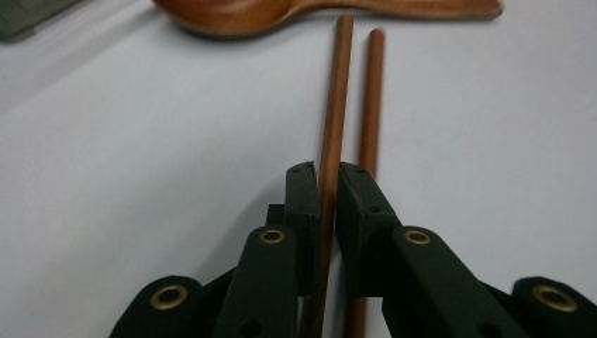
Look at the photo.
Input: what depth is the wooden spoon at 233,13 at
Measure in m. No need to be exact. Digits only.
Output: 0.14
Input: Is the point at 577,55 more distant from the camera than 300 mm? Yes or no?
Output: No.
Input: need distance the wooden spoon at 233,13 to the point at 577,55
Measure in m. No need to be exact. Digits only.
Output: 0.18
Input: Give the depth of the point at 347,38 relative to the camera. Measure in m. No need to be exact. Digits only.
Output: 0.15
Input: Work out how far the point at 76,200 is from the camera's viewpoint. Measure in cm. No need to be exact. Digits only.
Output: 11
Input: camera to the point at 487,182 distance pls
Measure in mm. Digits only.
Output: 125
